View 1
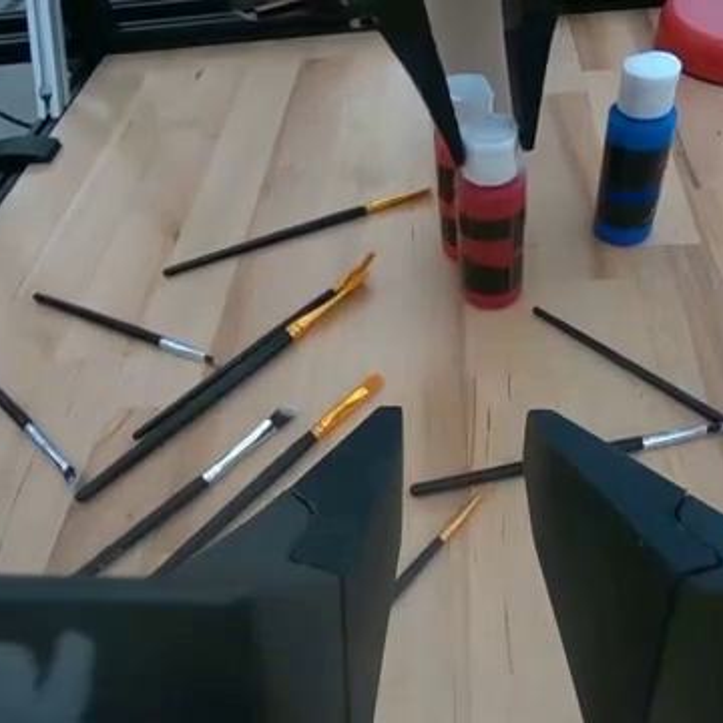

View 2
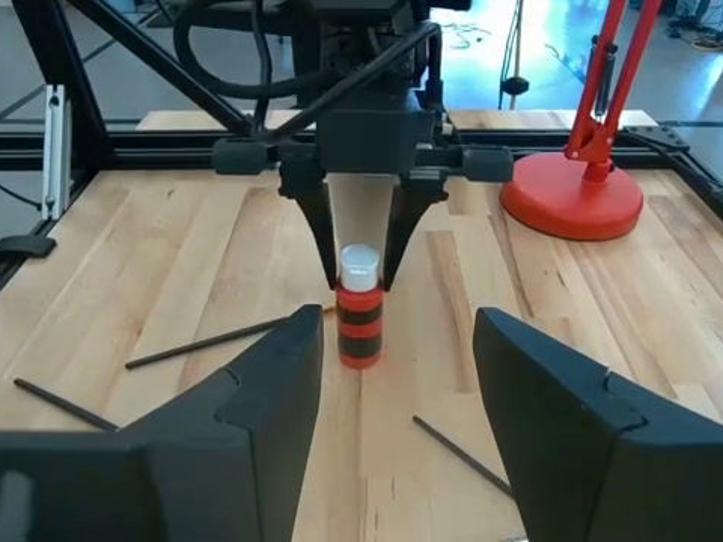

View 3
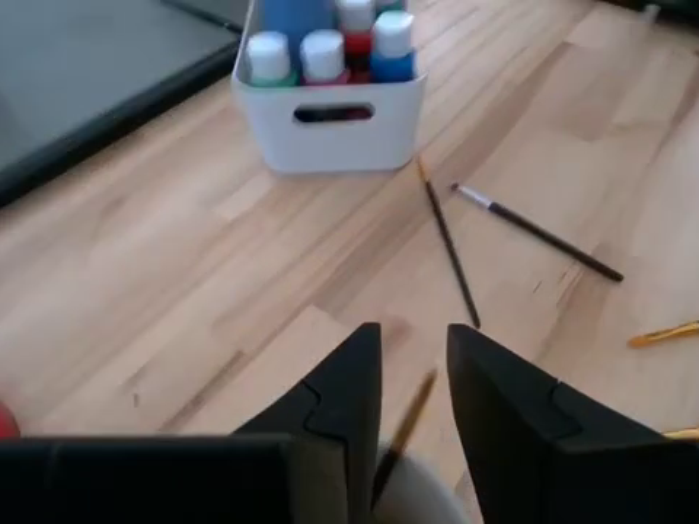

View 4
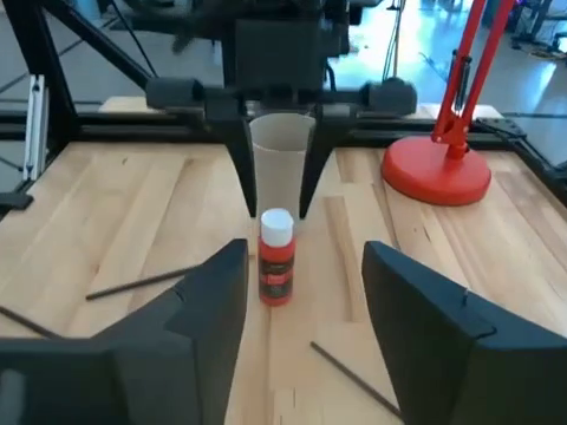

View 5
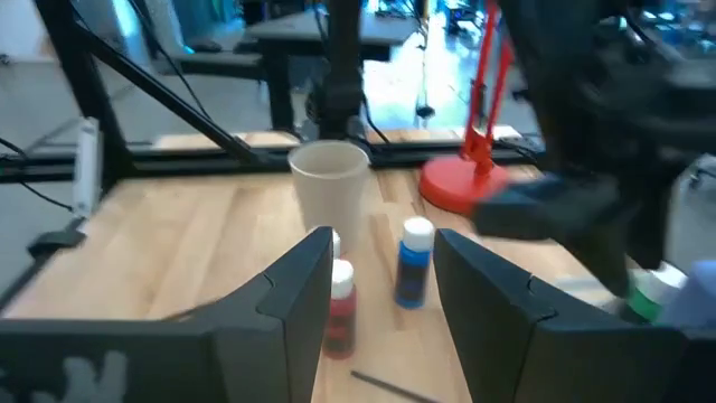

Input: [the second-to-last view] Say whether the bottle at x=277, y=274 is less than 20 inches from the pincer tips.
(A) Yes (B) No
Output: A
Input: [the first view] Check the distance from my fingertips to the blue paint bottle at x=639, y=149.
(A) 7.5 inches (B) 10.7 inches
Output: B
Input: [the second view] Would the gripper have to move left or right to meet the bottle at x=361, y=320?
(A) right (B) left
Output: B
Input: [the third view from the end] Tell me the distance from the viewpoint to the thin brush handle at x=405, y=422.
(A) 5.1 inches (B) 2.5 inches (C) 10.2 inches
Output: C
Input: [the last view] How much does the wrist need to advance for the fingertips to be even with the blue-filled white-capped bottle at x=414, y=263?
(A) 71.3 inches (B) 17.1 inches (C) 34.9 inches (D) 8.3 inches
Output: D
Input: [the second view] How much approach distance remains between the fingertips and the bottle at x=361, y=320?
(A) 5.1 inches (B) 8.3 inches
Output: B
